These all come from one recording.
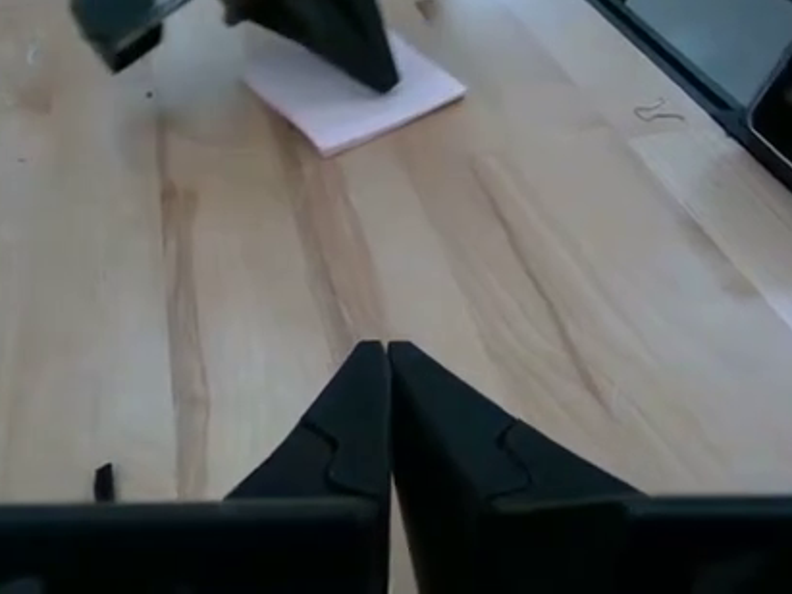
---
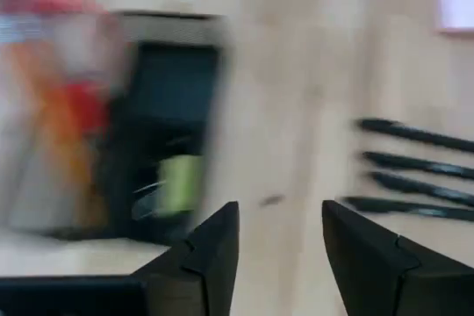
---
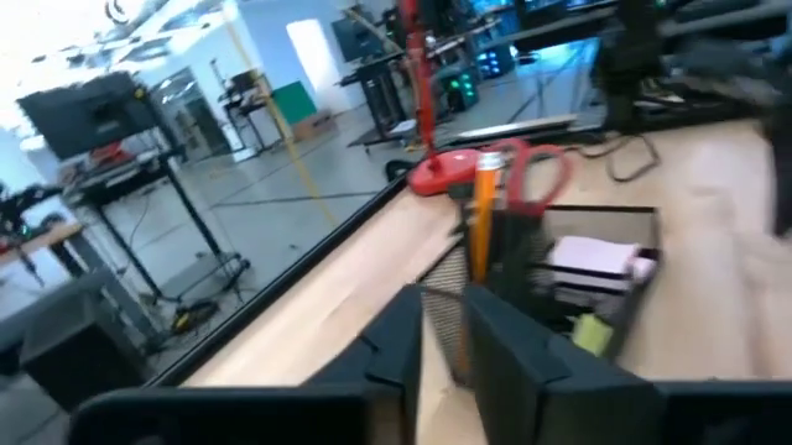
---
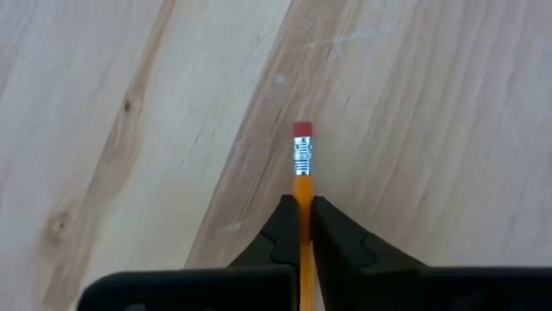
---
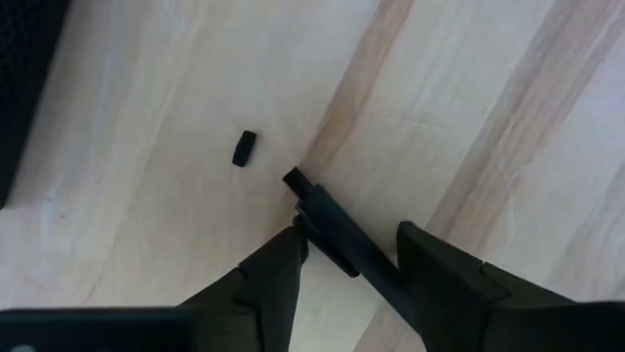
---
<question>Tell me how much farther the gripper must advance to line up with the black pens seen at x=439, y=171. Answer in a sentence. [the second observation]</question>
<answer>The gripper's remaining advance to be level with the black pens seen at x=439, y=171 is 14.3 cm.</answer>
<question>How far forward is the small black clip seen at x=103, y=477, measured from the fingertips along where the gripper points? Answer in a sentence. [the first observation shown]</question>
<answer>Along the gripper's pointing direction, the small black clip seen at x=103, y=477 lies ahead of the fingertips by 3.7 cm.</answer>
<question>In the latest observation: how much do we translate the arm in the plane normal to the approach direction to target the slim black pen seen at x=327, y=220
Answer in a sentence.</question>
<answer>The sideways and vertical offset from the gripper's axis to the slim black pen seen at x=327, y=220 is 0.6 cm left and 0.9 cm up.</answer>
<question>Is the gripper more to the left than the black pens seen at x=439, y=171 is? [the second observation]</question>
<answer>Yes.</answer>
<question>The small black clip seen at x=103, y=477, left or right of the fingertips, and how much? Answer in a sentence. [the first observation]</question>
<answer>The left/right gap between the gripper fingers and the small black clip seen at x=103, y=477 measures 6.8 cm left.</answer>
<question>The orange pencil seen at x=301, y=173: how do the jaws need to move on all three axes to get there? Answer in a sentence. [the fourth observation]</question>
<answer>The displacement from the fingertips to the orange pencil seen at x=301, y=173 in the end-effector frame is 0.3 cm left, 2.2 cm up and 1.7 cm back.</answer>
